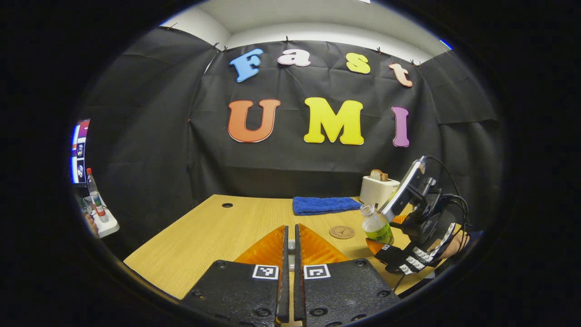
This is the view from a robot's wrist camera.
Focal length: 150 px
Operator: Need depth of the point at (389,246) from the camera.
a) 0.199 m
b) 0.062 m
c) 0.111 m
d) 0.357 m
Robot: a)
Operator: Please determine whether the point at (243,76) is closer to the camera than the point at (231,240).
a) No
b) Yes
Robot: a)
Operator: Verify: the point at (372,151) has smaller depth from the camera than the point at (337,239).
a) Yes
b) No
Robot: b)
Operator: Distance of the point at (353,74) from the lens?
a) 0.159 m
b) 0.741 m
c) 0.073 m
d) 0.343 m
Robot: b)
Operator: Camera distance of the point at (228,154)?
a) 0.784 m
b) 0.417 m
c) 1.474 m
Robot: a)
